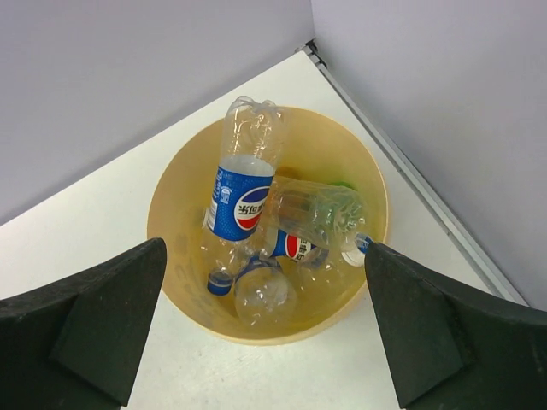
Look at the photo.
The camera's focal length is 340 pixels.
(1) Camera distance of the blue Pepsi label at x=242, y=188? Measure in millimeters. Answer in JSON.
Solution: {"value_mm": 327}
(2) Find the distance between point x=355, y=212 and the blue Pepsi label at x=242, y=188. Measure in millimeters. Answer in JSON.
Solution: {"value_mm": 121}
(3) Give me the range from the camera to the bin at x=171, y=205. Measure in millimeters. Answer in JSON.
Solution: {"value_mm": 369}
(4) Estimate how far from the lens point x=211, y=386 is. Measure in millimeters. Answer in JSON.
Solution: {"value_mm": 500}
